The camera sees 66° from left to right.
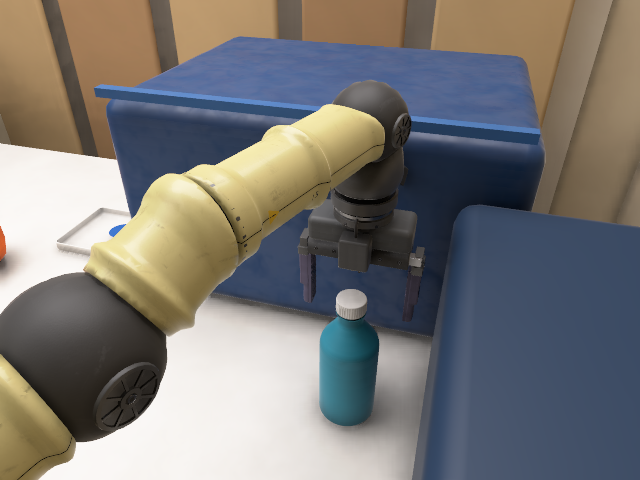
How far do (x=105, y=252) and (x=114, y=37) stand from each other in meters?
1.219

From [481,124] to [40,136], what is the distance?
1477mm

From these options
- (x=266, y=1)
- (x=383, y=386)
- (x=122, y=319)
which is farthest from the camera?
(x=266, y=1)

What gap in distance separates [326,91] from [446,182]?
0.752ft

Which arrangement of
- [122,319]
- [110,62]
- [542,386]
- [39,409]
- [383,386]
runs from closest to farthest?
[39,409] < [122,319] < [542,386] < [383,386] < [110,62]

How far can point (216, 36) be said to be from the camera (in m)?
1.220

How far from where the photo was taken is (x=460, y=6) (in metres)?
1.036

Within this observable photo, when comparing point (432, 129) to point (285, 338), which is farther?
point (285, 338)

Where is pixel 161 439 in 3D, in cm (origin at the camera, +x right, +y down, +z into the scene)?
(-19.1, 24.1, 60.0)

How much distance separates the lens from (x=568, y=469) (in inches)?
11.52

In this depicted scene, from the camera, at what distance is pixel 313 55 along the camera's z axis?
0.874 m

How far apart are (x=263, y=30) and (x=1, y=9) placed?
2.504ft

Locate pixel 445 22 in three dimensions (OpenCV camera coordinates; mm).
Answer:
(268, -465, 1060)

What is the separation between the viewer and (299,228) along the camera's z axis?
68.7 cm

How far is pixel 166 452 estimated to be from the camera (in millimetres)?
586

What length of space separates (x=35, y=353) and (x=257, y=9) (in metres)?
1.083

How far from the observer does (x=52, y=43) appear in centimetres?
137.8

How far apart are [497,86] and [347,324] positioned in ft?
1.413

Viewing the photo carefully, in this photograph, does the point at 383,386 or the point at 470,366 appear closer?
the point at 470,366

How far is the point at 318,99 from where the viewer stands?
2.204 ft

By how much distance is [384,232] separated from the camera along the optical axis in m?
0.507

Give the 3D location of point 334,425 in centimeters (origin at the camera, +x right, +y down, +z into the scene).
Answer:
(1.8, 23.1, 61.7)

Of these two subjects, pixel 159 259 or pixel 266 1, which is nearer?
pixel 159 259
